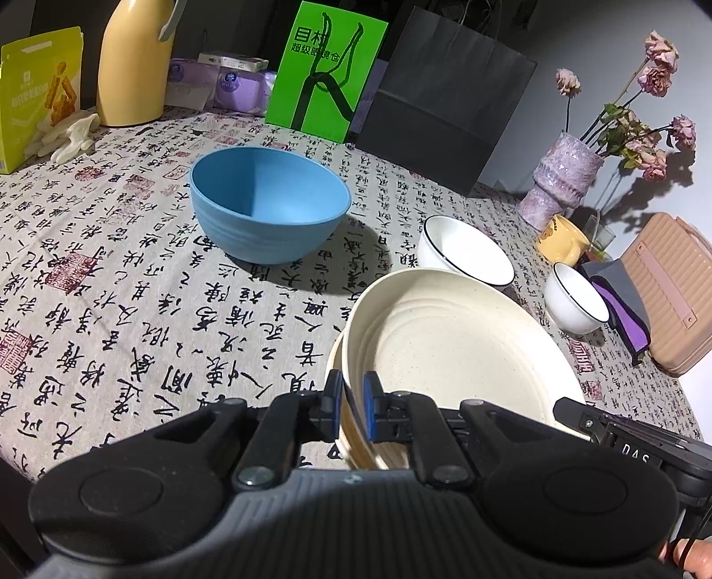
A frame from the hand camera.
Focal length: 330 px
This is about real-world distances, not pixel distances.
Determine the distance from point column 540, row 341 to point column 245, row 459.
25.3 cm

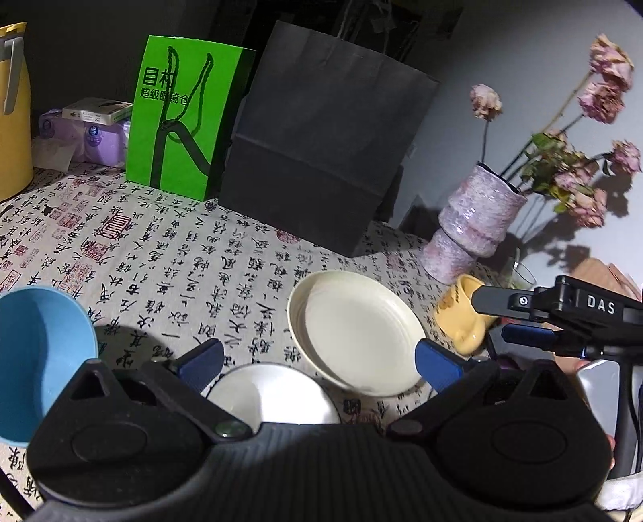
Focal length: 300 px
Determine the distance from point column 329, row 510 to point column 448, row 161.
156.2 cm

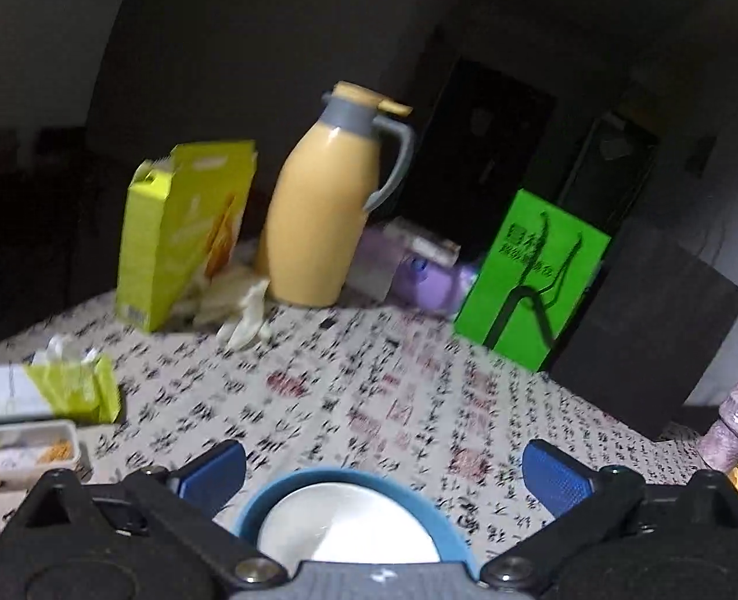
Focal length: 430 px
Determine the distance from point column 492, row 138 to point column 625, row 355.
422.1 cm

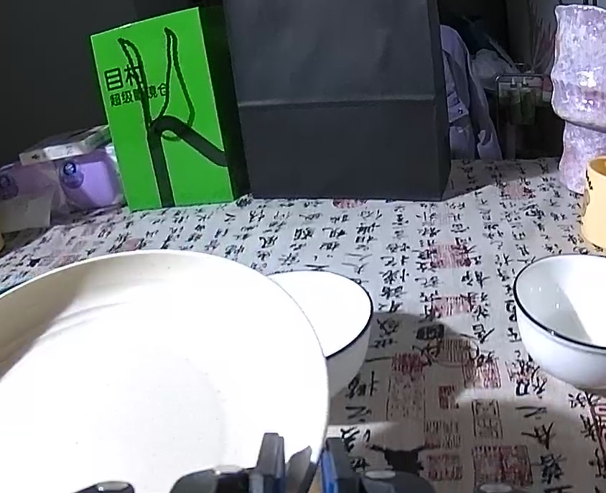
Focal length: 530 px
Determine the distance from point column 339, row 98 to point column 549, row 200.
28.8 cm

